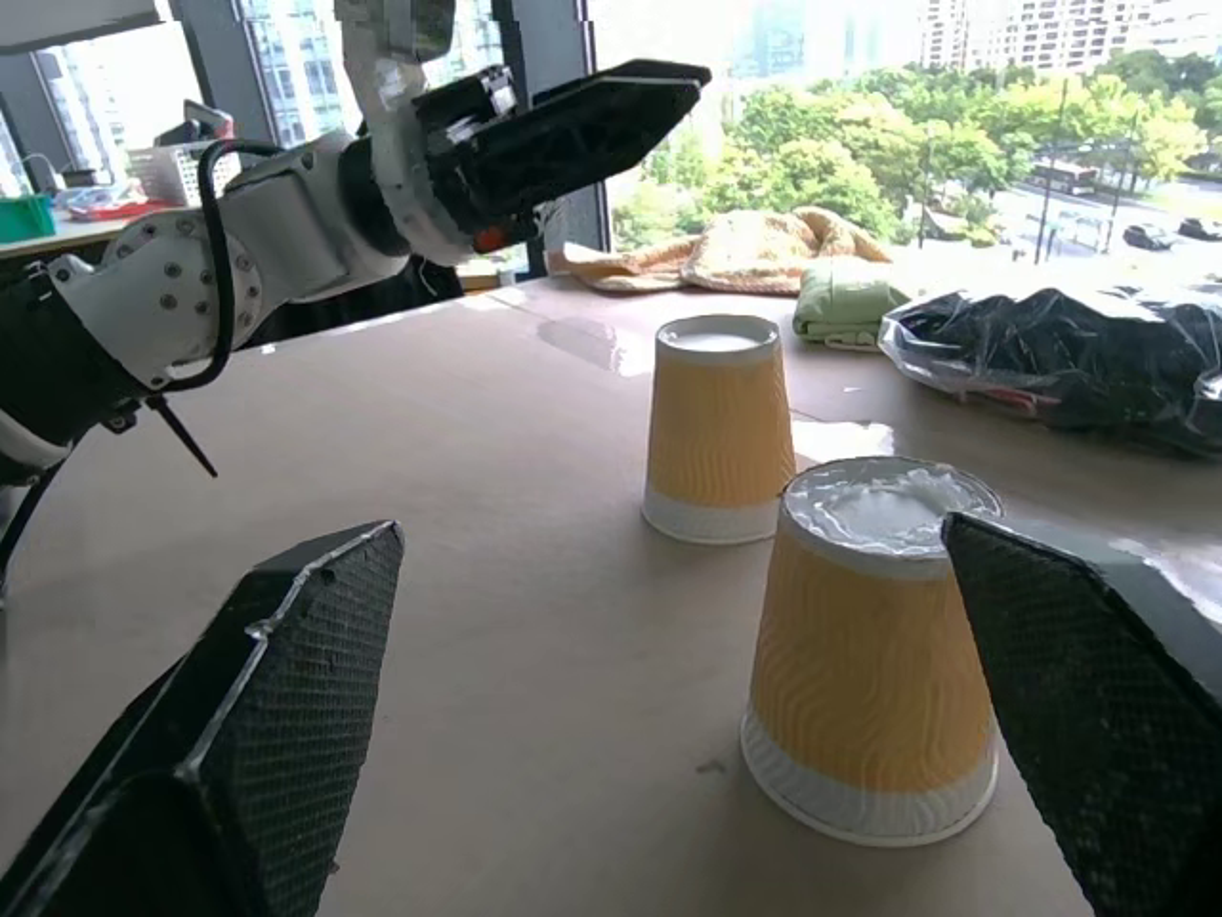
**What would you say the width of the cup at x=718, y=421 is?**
0.060 m wide.

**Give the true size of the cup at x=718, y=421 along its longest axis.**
Best guess, 0.100 m.

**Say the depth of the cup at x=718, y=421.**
0.316 m, roughly.

